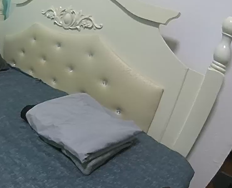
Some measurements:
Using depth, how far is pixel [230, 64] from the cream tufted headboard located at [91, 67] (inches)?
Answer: 23.4
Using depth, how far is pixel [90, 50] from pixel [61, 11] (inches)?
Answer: 10.6
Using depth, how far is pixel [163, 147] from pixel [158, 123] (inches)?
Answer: 4.2
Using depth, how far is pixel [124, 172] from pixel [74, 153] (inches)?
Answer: 6.9
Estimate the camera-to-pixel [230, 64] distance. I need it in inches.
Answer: 26.3
